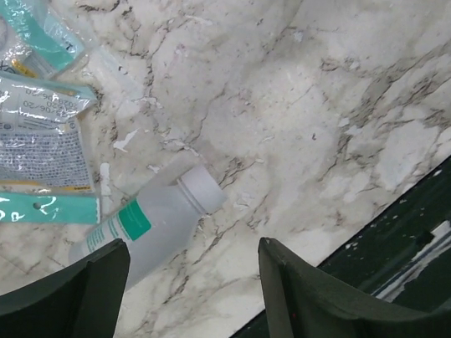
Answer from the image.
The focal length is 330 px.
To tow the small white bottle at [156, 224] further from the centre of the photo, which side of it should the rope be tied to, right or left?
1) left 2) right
1)
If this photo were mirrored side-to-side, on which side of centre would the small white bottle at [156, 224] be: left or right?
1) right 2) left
1)
